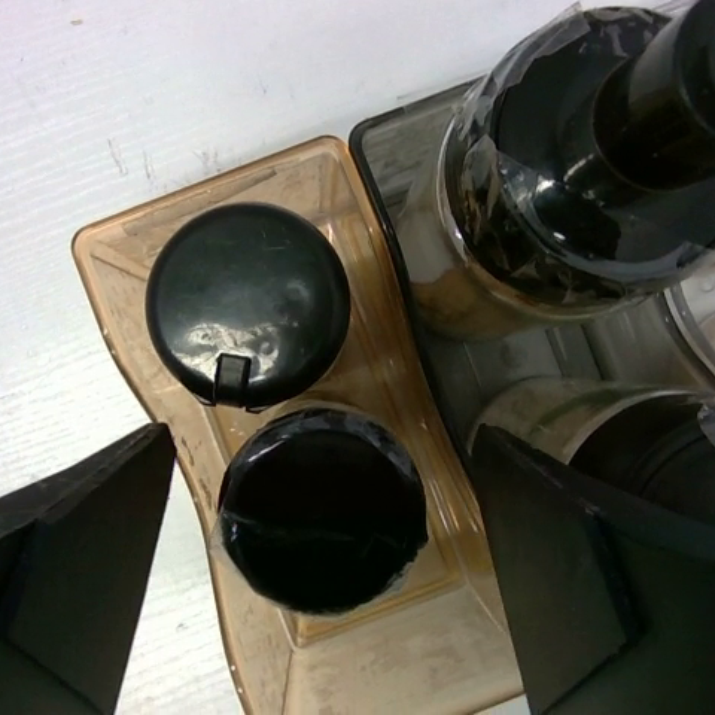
Should you shift left or right to be lined up with the amber tray at column 429, row 648? Format: JSON
Answer:
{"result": "right"}
Question for the scene: gripper goes 0.025 m ahead in its facing direction — is the larger black-capped bottle at column 595, row 172 still beyond it? Format: JSON
Answer:
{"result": false}
what's the side-to-side gap from the fingers to the larger black-capped bottle at column 595, row 172
[metres] Roughly is fine. Format: JSON Positive means right.
Answer:
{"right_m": 0.05}
Guess how far the amber tray at column 429, row 648 is from the lens. [metres] Roughly is fine. Format: JSON
Answer:
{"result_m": 0.19}
